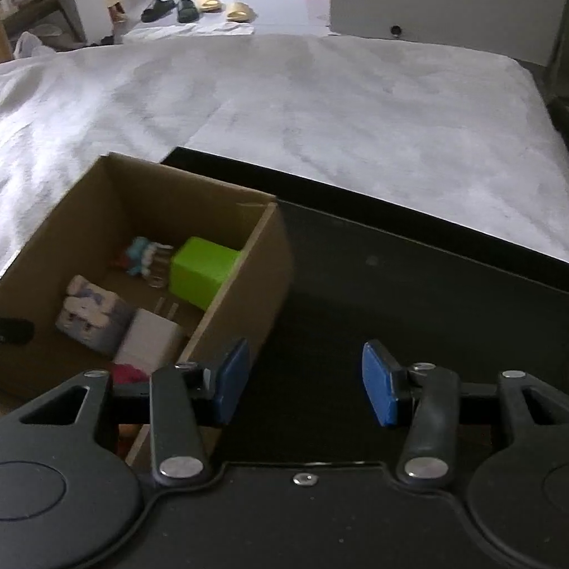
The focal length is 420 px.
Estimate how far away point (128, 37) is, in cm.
161.1
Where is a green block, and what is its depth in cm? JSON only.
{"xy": [201, 266], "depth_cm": 26.3}
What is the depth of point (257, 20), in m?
1.678
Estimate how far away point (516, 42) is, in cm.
129.9
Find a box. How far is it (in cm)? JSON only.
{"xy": [124, 198], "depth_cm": 30.1}
